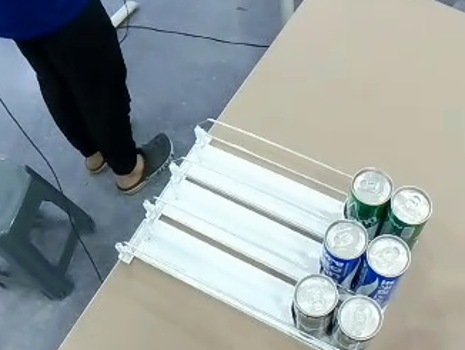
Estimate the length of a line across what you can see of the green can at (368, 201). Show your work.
Actual size ≈ 4.5 cm
Edge pixels: (349, 195), (385, 206)
Size in pixels = √((385 - 349)² + (206 - 195)²) = 38 px
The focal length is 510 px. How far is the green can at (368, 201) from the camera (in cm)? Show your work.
Distance from the camera = focal length · actual size / size in pixels = 510 · 4.5 / 38 = 60.4 cm
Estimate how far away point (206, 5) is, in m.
2.171
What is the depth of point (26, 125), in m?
2.066
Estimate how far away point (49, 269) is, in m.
1.592
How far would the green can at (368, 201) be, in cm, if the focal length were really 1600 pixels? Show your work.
Distance from the camera = focal length · actual size / size in pixels = 1600 · 4.5 / 38 = 189.5 cm
